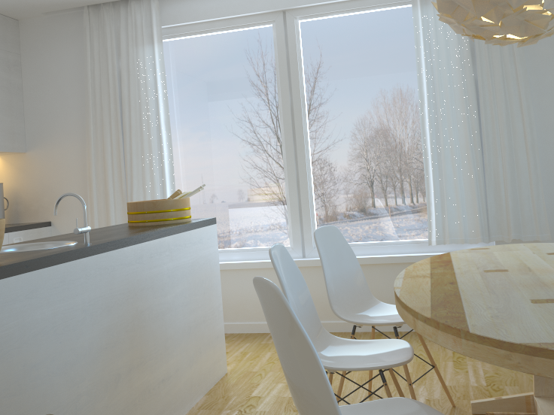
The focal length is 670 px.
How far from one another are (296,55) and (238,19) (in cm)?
55

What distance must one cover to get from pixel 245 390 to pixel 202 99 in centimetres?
243

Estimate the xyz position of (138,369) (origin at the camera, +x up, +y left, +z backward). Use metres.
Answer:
(-0.71, 0.61, -2.96)

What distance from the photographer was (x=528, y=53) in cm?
466

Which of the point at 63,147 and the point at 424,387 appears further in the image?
the point at 63,147

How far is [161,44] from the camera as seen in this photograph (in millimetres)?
5221

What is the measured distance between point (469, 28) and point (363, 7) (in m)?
2.58

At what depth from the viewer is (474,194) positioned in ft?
15.3

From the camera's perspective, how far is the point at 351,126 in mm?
5045

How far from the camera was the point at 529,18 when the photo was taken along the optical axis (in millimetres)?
2355

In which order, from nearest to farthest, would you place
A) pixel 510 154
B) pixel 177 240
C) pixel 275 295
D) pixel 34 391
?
pixel 275 295 < pixel 34 391 < pixel 177 240 < pixel 510 154

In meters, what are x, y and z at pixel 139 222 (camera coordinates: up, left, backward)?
(-0.08, 0.79, -3.80)

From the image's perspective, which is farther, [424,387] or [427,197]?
[427,197]

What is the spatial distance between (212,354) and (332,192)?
171cm

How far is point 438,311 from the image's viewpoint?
2044 mm

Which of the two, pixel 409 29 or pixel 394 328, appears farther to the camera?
pixel 409 29

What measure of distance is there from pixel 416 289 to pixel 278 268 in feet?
1.70

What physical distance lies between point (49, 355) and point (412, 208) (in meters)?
3.27

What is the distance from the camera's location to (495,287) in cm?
238

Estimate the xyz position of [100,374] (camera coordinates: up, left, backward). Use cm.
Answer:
(-65, 69, -262)

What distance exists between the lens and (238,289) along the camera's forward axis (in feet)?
17.1

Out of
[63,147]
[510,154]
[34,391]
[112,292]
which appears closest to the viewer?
[34,391]

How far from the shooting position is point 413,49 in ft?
16.1
